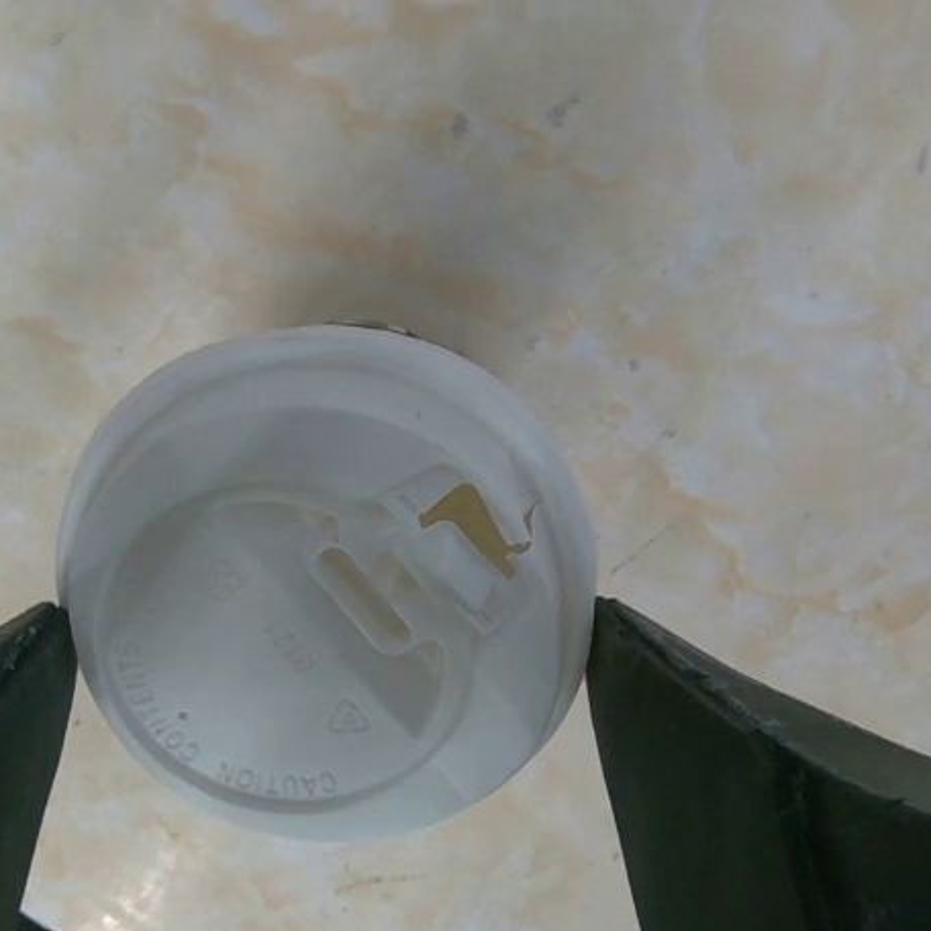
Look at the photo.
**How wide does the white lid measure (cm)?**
8.2 centimetres

